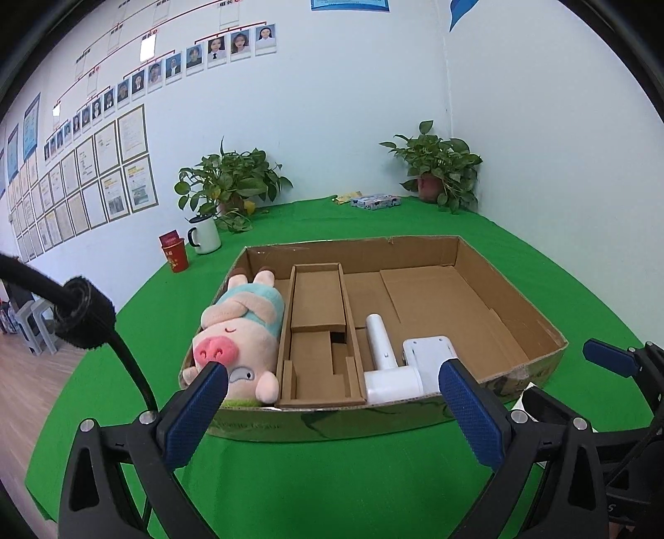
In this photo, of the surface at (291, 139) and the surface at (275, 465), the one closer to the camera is the surface at (275, 465).
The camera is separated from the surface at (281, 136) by 1.078 m.
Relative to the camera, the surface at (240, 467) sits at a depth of 0.206 m.
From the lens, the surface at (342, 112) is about 1.026 m away.
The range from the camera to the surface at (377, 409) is 0.204 m.
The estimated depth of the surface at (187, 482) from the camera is 0.179 m.
